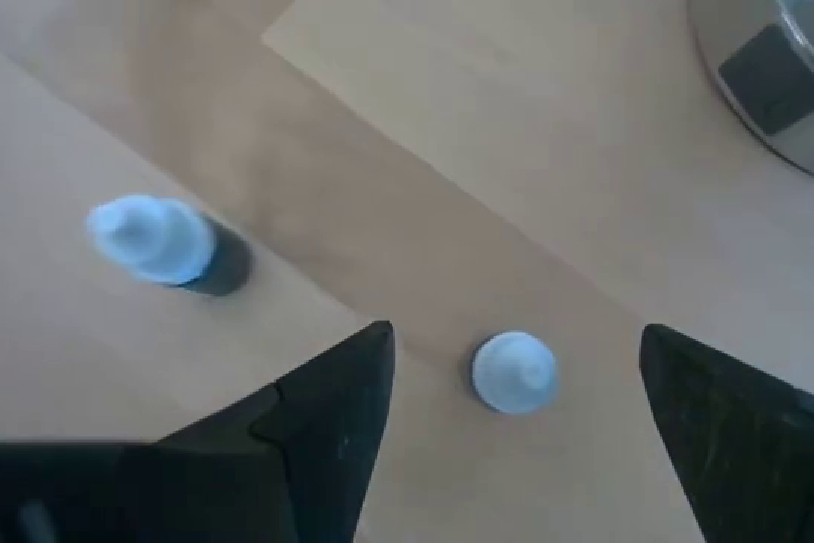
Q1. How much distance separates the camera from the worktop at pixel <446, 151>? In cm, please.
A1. 15

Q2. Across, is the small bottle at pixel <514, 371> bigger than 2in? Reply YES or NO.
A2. NO.

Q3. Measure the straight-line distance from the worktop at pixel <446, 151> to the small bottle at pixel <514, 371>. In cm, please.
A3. 7

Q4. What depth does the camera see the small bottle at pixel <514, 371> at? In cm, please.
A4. 14

